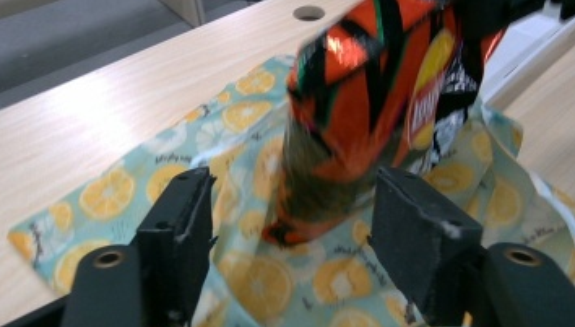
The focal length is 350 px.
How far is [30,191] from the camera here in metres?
0.32

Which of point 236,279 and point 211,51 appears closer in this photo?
point 236,279

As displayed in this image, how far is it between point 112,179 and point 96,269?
0.912 feet

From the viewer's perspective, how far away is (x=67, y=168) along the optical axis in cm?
34.2

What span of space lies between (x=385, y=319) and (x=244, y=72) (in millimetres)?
332

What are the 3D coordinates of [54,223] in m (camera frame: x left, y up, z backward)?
(0.197, -0.051, -0.285)

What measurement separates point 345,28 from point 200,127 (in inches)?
8.56

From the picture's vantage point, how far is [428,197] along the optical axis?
86mm

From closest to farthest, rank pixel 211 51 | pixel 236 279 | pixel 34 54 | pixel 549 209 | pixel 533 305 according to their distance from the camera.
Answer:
pixel 533 305, pixel 236 279, pixel 549 209, pixel 211 51, pixel 34 54

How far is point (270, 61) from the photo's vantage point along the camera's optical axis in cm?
43.8

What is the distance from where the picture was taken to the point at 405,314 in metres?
0.23

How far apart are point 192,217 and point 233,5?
200.9 centimetres

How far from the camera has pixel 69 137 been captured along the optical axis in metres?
0.37

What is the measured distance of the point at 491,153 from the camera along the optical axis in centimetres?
30.1

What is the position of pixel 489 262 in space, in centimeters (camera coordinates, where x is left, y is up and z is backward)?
(-3.8, -1.9, -6.8)

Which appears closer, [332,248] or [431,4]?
[431,4]

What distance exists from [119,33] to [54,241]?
181.1cm

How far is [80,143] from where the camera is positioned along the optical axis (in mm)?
365

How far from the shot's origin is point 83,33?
5.882 ft

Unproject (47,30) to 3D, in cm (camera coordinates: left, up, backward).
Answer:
(129.7, 72.2, -182.9)

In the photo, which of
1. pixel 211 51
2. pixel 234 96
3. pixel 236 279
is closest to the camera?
pixel 236 279

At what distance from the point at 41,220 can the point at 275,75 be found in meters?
0.28

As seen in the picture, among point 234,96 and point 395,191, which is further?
point 234,96
